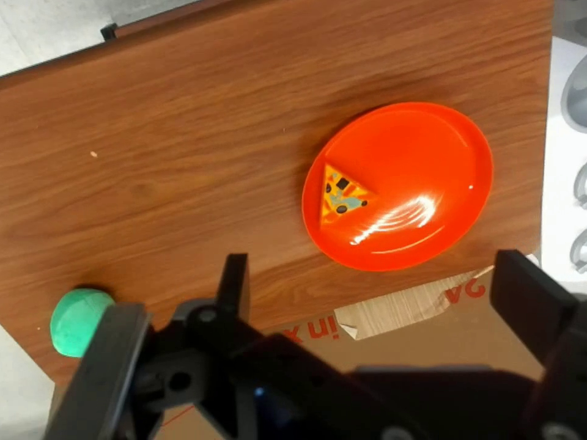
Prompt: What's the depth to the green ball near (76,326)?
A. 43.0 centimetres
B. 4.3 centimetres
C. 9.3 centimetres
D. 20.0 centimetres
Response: A.

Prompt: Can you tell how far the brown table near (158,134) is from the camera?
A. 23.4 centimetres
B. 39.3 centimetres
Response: B.

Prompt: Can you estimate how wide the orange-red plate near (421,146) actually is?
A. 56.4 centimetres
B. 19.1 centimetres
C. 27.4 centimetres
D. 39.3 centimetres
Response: B.

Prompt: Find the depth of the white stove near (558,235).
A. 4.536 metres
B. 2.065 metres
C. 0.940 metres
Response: C.

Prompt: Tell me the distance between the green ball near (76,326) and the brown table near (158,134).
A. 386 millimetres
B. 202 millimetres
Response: B.

